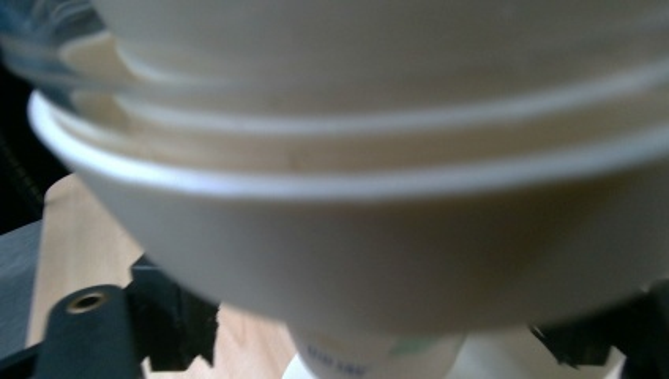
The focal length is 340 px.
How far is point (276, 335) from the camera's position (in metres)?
0.21

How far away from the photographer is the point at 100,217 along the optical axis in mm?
329

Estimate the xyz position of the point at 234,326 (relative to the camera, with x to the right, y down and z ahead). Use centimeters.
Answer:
(-6.5, 8.9, 22.1)

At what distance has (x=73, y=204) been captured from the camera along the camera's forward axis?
35.2 cm

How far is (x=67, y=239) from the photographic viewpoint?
0.31 metres

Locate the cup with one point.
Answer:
(379,360)

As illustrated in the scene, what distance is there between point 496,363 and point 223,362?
15.0 cm

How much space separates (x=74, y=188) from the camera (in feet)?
1.23

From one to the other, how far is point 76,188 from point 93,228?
9.0cm

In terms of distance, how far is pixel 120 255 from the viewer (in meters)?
0.28

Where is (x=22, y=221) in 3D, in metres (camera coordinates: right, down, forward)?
(-0.327, 0.034, 0.358)

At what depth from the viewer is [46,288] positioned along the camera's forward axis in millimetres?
267

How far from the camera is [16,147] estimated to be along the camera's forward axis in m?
0.34
